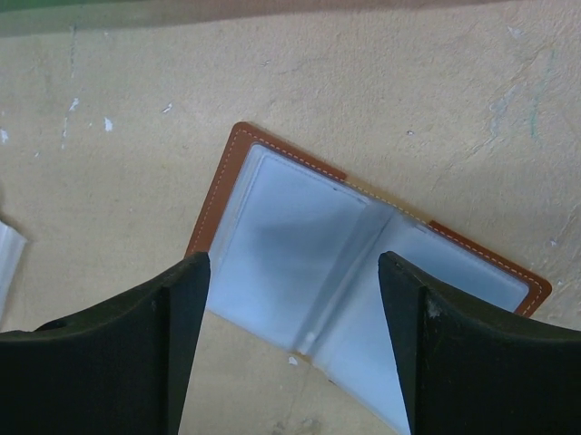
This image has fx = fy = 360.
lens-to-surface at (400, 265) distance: 13 cm
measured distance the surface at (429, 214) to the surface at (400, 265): 5 cm
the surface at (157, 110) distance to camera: 18 cm
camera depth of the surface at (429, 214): 16 cm
